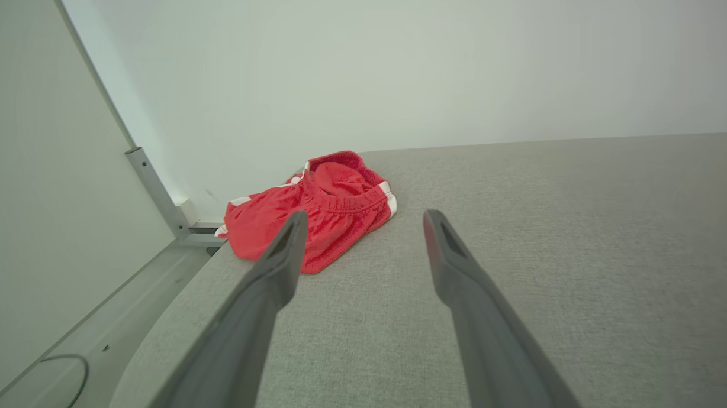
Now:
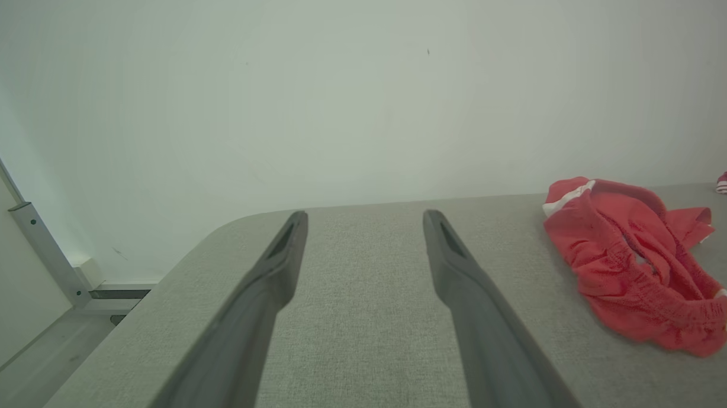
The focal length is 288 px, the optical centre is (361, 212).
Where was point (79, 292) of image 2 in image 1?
[180, 226]
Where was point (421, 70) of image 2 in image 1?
[507, 1]
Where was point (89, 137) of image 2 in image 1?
[187, 88]
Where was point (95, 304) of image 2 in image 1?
[193, 238]
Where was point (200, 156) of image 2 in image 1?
[283, 103]
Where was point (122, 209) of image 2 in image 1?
[215, 154]
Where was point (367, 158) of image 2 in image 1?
[443, 101]
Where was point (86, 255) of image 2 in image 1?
[185, 196]
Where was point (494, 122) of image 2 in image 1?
[585, 58]
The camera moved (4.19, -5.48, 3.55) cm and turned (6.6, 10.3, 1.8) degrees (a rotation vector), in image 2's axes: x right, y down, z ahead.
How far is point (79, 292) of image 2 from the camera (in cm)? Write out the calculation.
Same point in image 1: (180, 226)
Lens distortion: too large to triangulate
Depth by eye ≈ 77.4 cm
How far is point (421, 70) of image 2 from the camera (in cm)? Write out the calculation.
Same point in image 1: (507, 1)
Lens distortion: too large to triangulate
Depth by eye ≈ 56.2 cm
